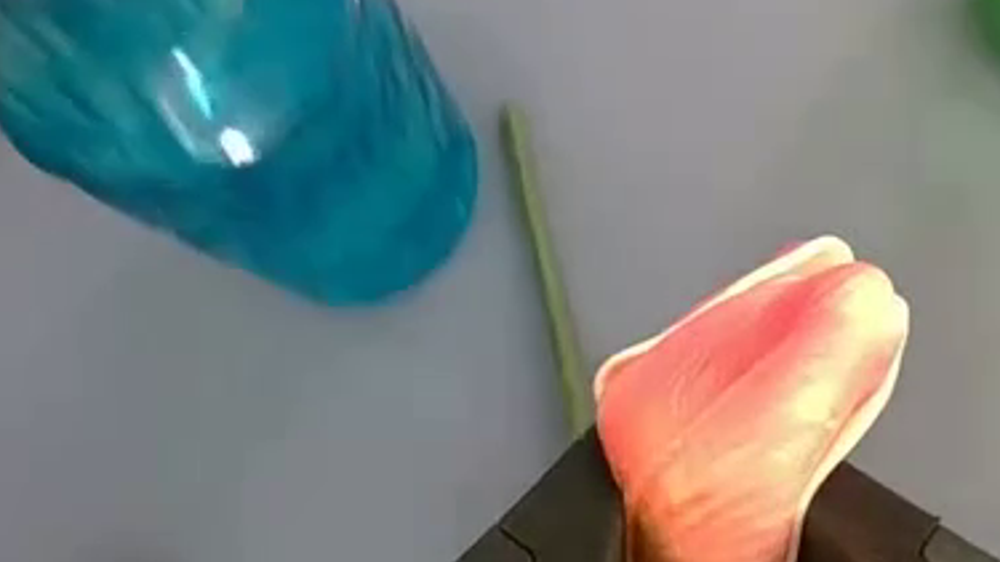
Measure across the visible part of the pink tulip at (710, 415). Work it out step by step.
True span ≈ 2.8 cm
Endpoints: (606, 364), (828, 474)
Span in the image = √((828 - 606)² + (474 - 364)²) = 248 px
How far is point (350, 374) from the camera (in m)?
0.204
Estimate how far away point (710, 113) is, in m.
0.210
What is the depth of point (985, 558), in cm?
6.9
